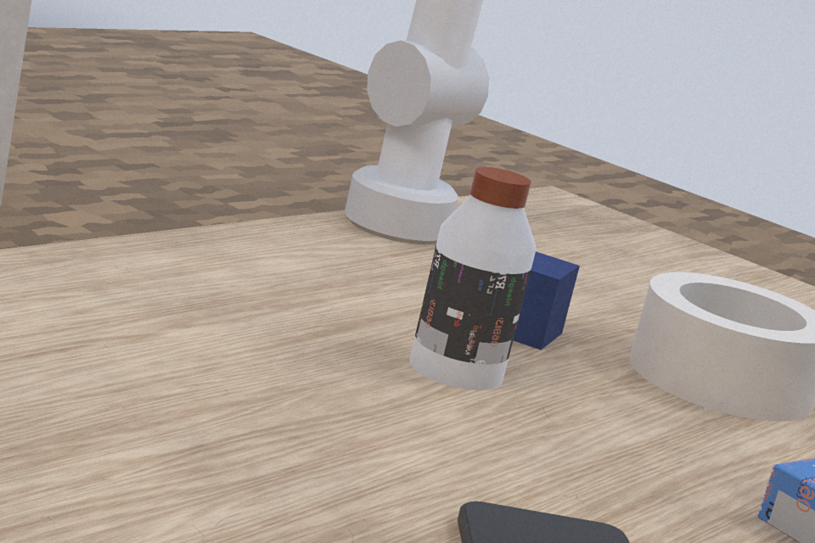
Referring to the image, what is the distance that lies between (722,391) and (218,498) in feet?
1.138

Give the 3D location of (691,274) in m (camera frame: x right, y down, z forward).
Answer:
(0.174, 0.002, 0.983)

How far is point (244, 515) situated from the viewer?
25.73 inches

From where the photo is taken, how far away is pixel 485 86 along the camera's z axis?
109.2 cm

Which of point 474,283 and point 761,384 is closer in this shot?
point 474,283

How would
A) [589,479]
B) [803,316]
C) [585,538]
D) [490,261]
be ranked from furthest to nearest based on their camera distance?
[803,316] → [490,261] → [589,479] → [585,538]

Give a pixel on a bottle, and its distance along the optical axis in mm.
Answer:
(476, 285), 830 mm

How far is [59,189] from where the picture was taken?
4.165 m

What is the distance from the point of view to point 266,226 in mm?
1055

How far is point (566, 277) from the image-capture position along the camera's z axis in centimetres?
93.8

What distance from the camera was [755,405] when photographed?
89.9cm

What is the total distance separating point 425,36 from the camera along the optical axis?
1.061 m

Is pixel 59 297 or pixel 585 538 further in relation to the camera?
pixel 59 297

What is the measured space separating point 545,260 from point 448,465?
237 millimetres

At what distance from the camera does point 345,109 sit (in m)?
5.932

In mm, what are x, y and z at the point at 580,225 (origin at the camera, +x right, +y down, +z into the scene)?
(134, -36, 1244)

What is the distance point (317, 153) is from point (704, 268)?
4014mm

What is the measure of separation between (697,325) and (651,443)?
0.313 feet
